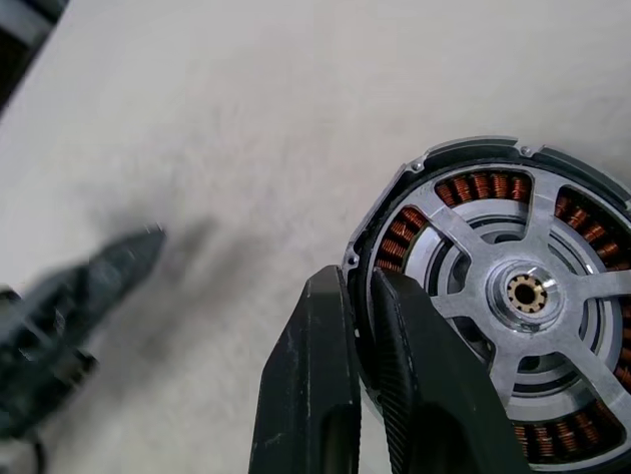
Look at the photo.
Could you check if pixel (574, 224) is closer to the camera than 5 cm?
No
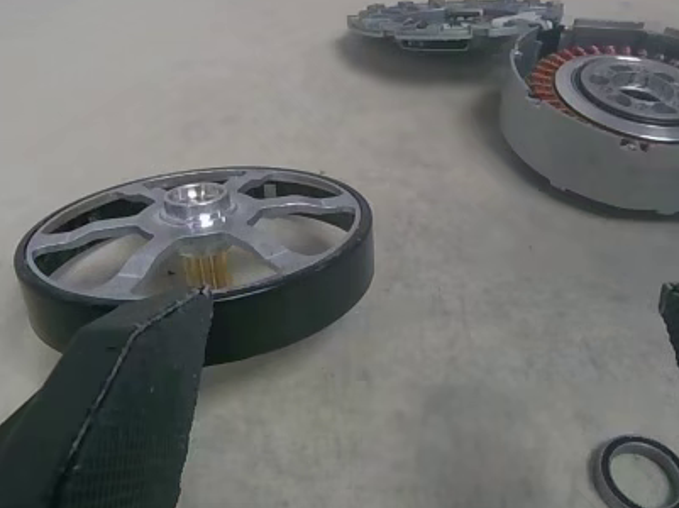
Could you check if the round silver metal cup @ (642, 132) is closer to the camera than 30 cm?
Yes
